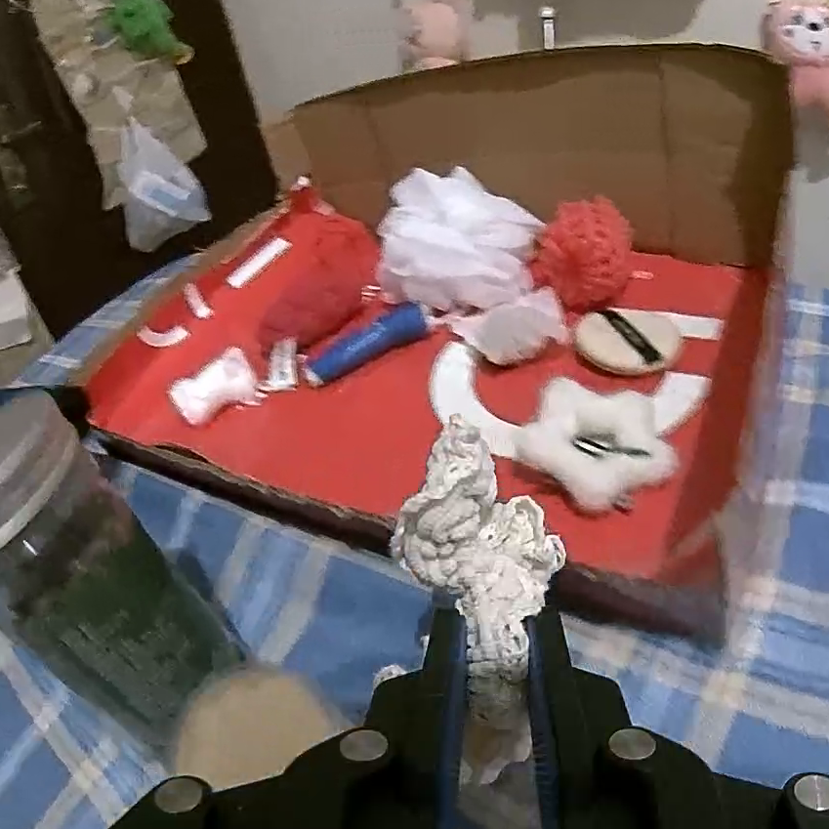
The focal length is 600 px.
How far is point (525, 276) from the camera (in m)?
0.340
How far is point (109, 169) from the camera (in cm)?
106.5
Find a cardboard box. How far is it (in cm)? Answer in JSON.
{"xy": [683, 135], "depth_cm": 29.4}
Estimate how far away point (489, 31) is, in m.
1.013
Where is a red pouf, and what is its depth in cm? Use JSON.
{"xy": [585, 249], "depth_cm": 29.4}
